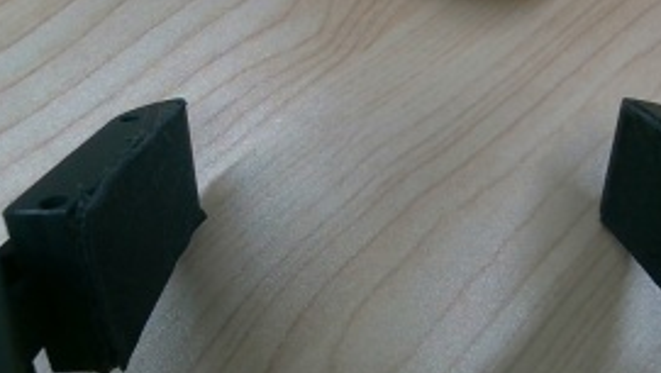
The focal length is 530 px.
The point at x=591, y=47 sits 11.3 cm from the camera.
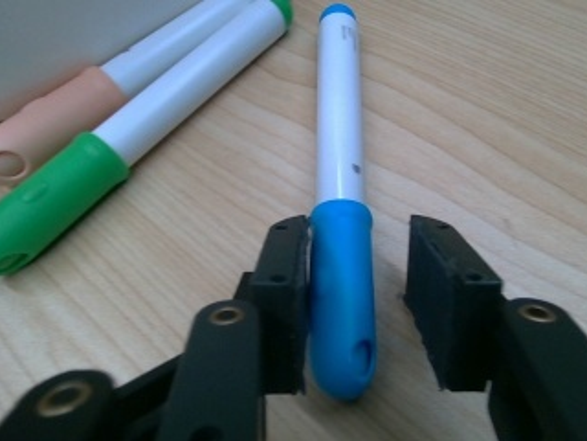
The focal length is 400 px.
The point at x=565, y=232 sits 11.2 cm from the camera.
